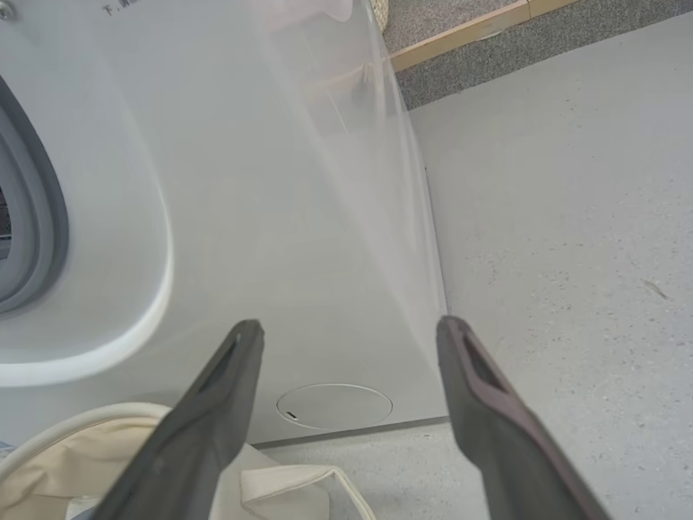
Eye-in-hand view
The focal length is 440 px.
From this vantage point, how far off is pixel (558, 238)?
Answer: 53.7 cm.
From this vantage point, how far off is pixel (152, 517)?
Answer: 6.1 cm.
From this vantage point, how far off is pixel (476, 213)?
Answer: 61.3 cm.
From this vantage point, how far off is pixel (102, 322)?
Answer: 35.5 cm.
